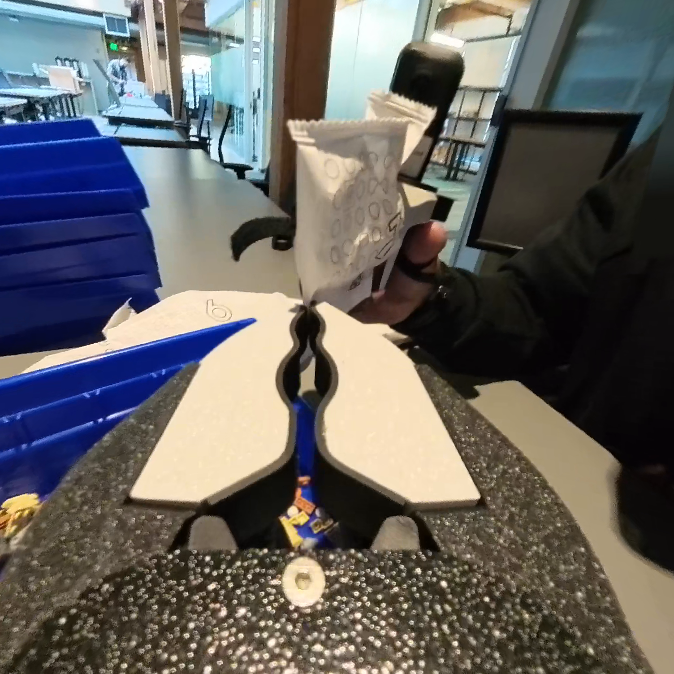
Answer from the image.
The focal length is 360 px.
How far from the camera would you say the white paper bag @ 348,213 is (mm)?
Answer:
approx. 127 mm
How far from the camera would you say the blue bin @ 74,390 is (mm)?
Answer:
approx. 238 mm
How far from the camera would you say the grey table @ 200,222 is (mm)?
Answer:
approx. 919 mm
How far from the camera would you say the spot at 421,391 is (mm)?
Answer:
approx. 88 mm
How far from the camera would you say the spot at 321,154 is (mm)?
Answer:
approx. 112 mm
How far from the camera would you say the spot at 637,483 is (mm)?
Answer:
approx. 360 mm
